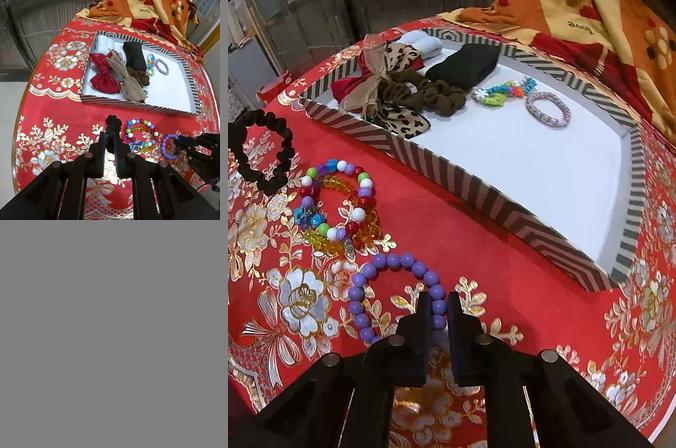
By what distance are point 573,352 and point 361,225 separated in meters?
0.174

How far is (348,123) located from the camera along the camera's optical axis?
0.147 meters

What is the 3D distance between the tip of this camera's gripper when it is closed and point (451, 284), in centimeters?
1.5

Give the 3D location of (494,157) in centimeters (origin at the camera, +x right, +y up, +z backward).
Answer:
(3.5, 5.5, -16.5)

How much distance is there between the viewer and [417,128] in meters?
0.168

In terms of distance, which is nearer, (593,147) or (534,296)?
(534,296)

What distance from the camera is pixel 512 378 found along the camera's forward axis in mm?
54

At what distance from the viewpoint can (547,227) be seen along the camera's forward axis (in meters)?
0.105

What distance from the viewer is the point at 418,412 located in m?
0.096

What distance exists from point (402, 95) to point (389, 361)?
185 mm

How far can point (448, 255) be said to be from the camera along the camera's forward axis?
13.6 cm

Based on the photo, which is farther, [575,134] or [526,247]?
[575,134]

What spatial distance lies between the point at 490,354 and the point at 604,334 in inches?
4.89

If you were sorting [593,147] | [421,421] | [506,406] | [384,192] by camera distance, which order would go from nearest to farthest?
1. [506,406]
2. [421,421]
3. [384,192]
4. [593,147]

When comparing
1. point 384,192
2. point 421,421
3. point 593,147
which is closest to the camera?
point 421,421

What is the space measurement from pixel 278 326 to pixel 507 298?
173mm

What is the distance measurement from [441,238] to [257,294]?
165mm

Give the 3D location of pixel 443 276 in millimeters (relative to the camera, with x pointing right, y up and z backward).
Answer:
(-5, -34, -131)

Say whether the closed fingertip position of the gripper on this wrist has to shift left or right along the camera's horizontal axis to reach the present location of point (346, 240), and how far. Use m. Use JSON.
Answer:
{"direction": "left", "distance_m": 0.061}

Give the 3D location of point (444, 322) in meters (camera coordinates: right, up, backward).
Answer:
(-0.004, -0.059, -0.118)

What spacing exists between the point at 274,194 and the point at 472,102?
21.5 centimetres

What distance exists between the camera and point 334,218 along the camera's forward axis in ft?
0.467

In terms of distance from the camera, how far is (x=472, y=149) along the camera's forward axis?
0.167m

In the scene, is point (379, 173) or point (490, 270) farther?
point (379, 173)

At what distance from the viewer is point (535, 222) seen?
4.29 inches

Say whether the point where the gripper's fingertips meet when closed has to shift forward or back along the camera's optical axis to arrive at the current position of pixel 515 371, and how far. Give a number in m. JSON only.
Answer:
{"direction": "back", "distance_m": 0.067}

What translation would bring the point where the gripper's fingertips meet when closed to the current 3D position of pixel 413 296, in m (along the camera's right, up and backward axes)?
(-0.014, 0.004, -0.001)
